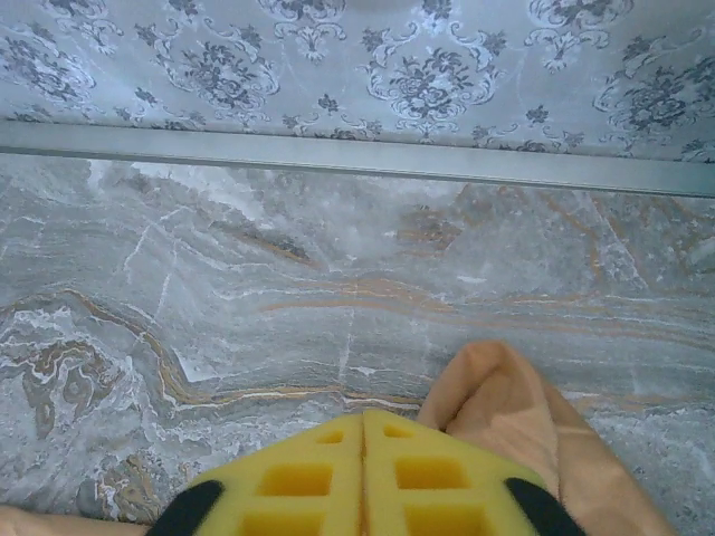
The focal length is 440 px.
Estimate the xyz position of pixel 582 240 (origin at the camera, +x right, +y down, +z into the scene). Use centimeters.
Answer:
(11.5, -1.4, 22.4)

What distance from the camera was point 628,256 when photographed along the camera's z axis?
8.62 inches

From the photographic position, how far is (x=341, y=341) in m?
0.219

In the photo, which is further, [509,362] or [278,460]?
[509,362]

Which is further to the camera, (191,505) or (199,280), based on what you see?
(199,280)

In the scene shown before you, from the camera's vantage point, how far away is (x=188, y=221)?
25.1 centimetres

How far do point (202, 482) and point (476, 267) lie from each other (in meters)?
0.186

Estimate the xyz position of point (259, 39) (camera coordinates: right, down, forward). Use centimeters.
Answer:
(-4.9, -11.2, 21.2)

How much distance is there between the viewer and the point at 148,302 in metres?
0.237

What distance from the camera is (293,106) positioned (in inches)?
10.05

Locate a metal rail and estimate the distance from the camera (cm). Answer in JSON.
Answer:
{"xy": [358, 156], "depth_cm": 25.6}

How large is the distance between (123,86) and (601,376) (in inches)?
12.02

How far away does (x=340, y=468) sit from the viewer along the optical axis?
0.215ft

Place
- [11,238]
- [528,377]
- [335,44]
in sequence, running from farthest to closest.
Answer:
[11,238] → [335,44] → [528,377]

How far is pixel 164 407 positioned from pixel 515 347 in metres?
0.176

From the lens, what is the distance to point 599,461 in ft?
0.597

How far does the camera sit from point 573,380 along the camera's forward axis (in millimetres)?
202

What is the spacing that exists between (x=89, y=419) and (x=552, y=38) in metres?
0.285
